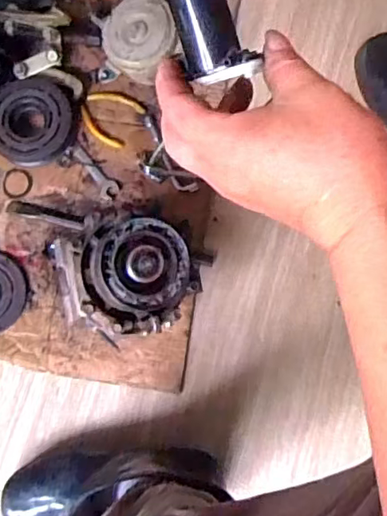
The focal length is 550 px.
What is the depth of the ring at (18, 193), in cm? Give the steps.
Endpoints: (16, 167), (16, 199)
Physical size: about 4.3 cm
Apparent size = 199 - 167 = 32 px
Depth = focal length * physical size / apparent size = 550 * 4.3 / 32 = 73.9 cm
